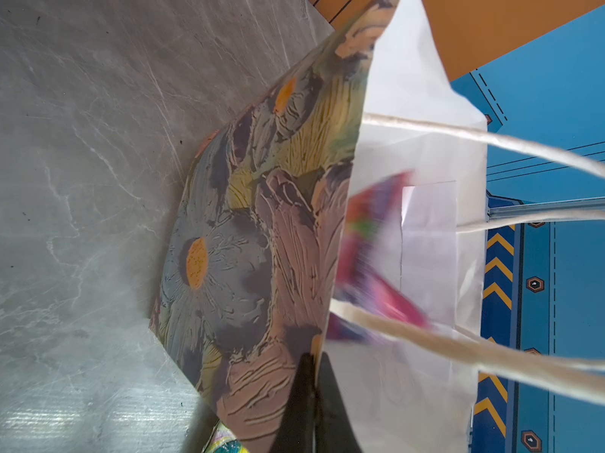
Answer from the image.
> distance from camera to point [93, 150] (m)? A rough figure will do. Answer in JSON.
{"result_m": 0.27}
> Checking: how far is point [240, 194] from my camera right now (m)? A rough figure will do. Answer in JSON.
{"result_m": 0.14}
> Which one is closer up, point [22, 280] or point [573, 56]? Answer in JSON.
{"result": "point [22, 280]"}
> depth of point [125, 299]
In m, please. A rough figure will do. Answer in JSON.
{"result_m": 0.28}
